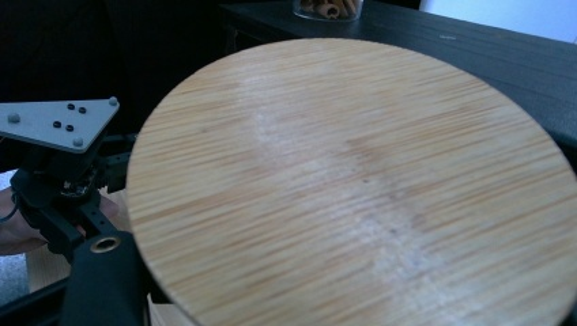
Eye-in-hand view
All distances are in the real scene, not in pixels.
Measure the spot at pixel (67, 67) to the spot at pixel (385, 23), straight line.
112.5 centimeters

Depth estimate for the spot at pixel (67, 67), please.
99.5 centimeters

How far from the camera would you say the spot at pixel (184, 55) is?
121.9 centimeters

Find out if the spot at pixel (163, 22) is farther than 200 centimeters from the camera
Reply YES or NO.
NO

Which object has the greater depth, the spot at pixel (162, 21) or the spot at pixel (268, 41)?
The spot at pixel (162, 21)

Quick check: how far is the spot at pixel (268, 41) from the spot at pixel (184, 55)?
111.3 centimeters

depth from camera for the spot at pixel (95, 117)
21.0 centimeters

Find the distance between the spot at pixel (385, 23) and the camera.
26.9 centimeters

